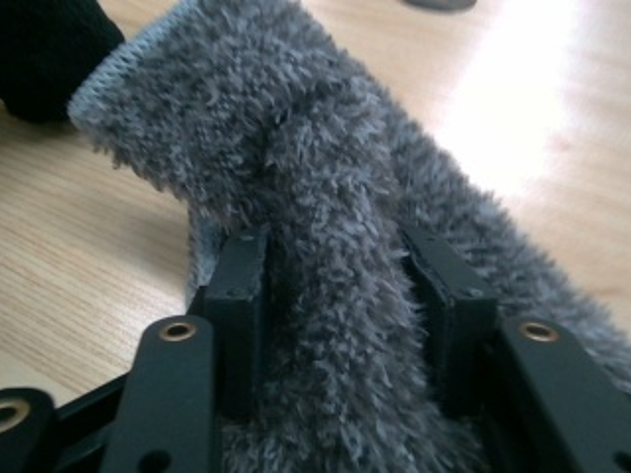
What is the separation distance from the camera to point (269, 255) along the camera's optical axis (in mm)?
92

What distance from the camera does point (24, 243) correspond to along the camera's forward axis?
0.414ft

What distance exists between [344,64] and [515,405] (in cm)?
8.8

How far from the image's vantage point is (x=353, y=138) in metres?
0.095

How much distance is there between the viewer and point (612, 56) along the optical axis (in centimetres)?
21.4

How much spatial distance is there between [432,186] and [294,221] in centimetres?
4.6

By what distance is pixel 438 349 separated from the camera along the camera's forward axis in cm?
7.6

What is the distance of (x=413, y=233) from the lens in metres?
0.096

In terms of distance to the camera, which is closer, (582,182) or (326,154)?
(326,154)

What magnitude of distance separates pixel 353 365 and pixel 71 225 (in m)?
0.103

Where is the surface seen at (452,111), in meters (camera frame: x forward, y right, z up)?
(0.179, 0.056, 0.052)

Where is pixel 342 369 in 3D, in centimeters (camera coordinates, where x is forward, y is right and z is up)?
(7.6, 0.5, -2.4)

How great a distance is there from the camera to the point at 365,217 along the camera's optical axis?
0.087 m

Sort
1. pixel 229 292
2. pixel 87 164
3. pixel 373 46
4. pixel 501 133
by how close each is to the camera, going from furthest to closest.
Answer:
pixel 373 46
pixel 501 133
pixel 87 164
pixel 229 292

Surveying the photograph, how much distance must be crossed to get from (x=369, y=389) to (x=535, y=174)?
12.3 cm

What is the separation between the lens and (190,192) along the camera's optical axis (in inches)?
3.99

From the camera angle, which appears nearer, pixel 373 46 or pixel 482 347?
pixel 482 347
